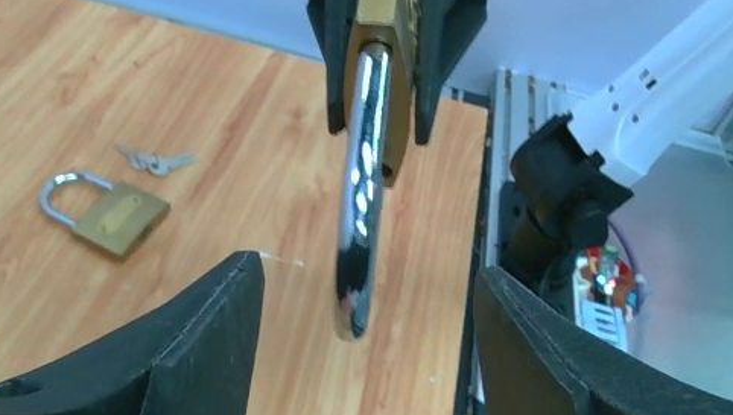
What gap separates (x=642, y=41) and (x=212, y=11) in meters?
0.538

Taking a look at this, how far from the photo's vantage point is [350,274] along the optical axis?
0.443ft

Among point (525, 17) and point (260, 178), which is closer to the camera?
point (260, 178)

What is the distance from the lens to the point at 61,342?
476mm

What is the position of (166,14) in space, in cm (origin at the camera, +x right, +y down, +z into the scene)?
(-26.3, -25.4, 85.5)

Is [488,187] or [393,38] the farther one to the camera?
[488,187]

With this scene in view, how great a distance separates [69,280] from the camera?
0.510 meters

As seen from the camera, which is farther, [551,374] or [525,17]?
[525,17]

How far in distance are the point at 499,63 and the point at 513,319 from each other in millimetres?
765

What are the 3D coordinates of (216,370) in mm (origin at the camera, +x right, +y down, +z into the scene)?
(-23, 25, 100)

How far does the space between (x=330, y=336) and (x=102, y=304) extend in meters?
0.177

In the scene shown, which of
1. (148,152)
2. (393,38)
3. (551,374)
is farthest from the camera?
(148,152)

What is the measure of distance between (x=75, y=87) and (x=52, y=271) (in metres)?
0.231

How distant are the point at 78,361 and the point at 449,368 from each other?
0.461 m

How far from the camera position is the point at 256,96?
0.703m

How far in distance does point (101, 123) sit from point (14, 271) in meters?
0.182

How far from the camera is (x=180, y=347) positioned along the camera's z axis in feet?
0.296

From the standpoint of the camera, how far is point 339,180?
642 millimetres

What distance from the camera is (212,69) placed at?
722mm

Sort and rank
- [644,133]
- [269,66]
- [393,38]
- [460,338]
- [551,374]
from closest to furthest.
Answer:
[551,374] → [393,38] → [644,133] → [460,338] → [269,66]

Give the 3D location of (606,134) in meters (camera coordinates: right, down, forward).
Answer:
(0.174, -0.053, 0.476)

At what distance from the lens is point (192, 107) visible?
2.202 feet

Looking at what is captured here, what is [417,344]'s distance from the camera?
53.2cm
